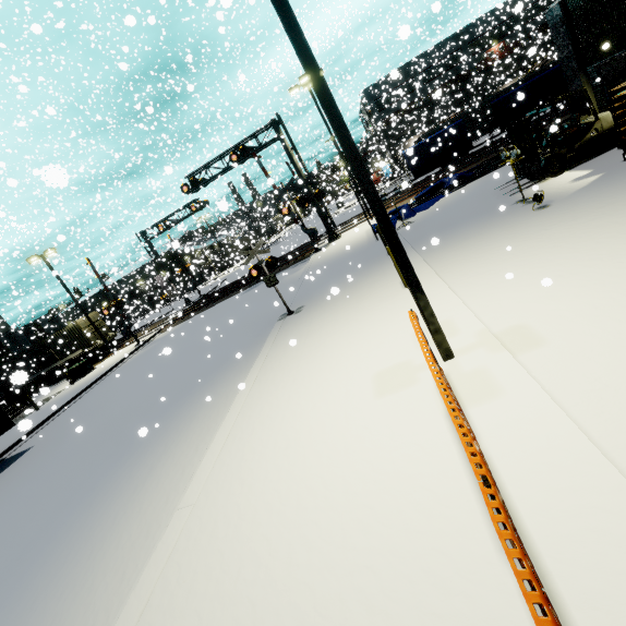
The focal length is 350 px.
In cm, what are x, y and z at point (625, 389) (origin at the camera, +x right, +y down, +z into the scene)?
(321, 78, 363)

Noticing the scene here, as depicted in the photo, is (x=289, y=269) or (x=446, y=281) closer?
(x=446, y=281)

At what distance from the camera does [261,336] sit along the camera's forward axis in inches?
509

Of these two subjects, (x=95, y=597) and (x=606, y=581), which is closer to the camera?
(x=606, y=581)

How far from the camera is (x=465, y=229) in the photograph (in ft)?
37.8

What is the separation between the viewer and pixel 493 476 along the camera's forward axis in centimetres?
337

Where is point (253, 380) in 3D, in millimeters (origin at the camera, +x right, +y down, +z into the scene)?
(-1453, 1615, 8582)

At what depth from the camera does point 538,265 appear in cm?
686

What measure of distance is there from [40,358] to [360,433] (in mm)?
38128

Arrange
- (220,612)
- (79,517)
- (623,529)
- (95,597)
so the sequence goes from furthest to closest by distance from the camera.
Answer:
(79,517), (95,597), (220,612), (623,529)

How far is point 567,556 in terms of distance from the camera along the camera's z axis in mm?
2563

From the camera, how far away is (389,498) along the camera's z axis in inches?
146

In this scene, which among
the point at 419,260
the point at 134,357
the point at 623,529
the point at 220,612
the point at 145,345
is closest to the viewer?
the point at 623,529

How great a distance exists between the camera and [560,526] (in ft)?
9.01

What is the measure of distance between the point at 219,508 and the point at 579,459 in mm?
4332

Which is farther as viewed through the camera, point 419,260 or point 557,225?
point 419,260

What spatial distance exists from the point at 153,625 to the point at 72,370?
92.8 feet

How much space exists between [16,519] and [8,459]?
9.16 metres

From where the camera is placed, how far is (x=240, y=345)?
13314mm

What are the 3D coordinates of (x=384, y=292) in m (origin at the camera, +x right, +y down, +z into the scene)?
(1.95, -0.57, 9.51)

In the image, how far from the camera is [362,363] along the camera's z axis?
21.6 feet

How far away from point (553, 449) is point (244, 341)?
36.8 ft

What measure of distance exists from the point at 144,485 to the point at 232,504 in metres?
3.47
